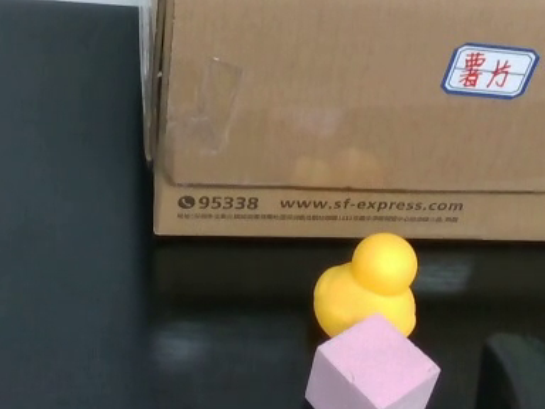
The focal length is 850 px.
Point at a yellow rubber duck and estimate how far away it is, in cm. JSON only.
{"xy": [372, 284], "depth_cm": 39.4}
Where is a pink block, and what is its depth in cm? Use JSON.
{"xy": [372, 381], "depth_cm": 34.6}
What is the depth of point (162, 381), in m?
0.376
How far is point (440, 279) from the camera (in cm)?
44.1
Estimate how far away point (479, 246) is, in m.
0.463
